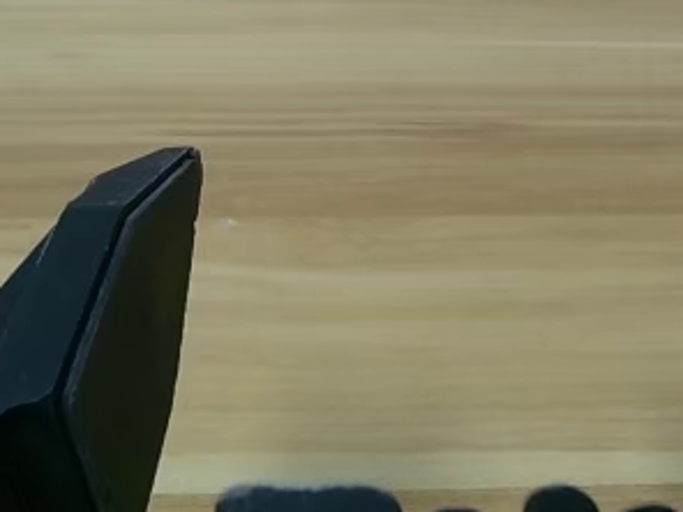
Q: Estimate how far from the lens point 584,215 is. I need it in inches.
A: 9.6 inches
Q: Range to point 340,245? I need it in inches.
A: 9.2 inches
Q: Who is nearer to the camera, point 44,104 or point 197,501?
A: point 197,501
Q: I'd like the distance from the camera to point 296,121. I need it in inches.
A: 10.8 inches
Q: What is the direct line distance between point 340,245 and point 633,231? I need it in inches.
A: 3.1 inches
Q: how far point 271,473 from point 44,104
I need it in inches.
A: 5.8 inches
